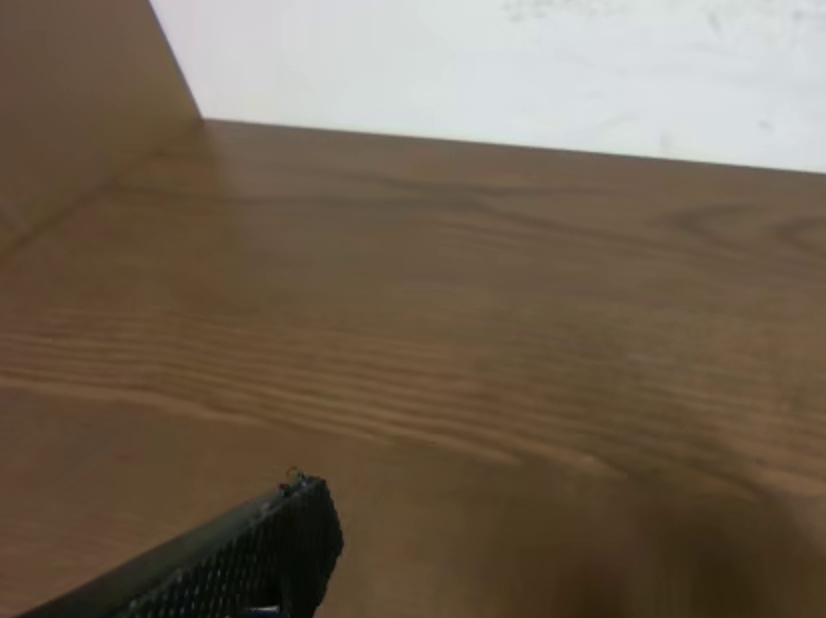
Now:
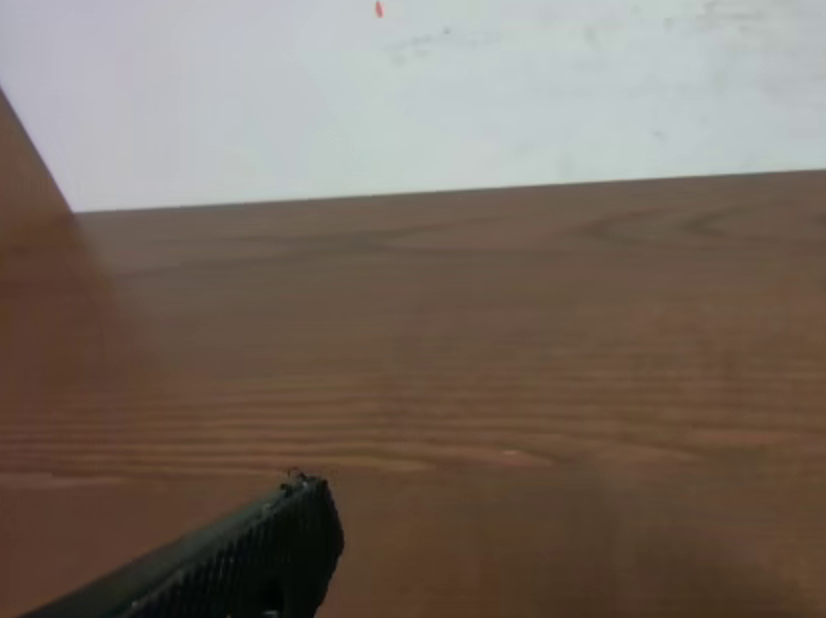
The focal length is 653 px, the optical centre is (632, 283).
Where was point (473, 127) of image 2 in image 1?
[580, 91]
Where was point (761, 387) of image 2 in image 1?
[824, 432]
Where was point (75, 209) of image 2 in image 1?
[204, 114]
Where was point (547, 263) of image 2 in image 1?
[637, 252]
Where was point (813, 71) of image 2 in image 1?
out of view
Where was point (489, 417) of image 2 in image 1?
[571, 417]
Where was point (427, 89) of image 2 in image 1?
[541, 48]
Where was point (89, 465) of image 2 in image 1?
[230, 400]
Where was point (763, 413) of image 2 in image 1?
[822, 460]
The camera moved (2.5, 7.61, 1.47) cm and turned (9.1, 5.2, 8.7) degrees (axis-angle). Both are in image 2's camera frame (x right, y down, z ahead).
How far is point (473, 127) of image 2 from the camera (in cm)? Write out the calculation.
Match in image 1: (580, 91)
Lens distortion: small
Without the rotation = (580, 91) rotated by (-9.1, -5.2, -8.7) degrees = (502, 212)
Parallax in y = 212 − 127 = 85 px
Pixels from centre = 212 − 283 = -71 px
Depth = (focal length × move down − pixels from centre × move ahead) ÷ parallax = (653 × 7.61 − (-71) × 1.47) ÷ 85 = (4969.33 − (-104.37)) ÷ 85 = 5073.7 ÷ 85 = 59.7 cm
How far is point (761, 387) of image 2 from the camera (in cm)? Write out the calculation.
Match in image 1: (824, 432)
Lens distortion: small
Without the rotation = (824, 432) rotated by (-9.1, -5.2, -8.7) degrees = (797, 513)
Parallax in y = 513 − 387 = 126 px
Pixels from centre = 513 − 283 = 230 px
Depth = (focal length × move down − pixels from centre × move ahead) ÷ parallax = (653 × 7.61 − 230 × 1.47) ÷ 126 = (4969.33 − 338.1) ÷ 126 = 4631.23 ÷ 126 = 36.8 cm
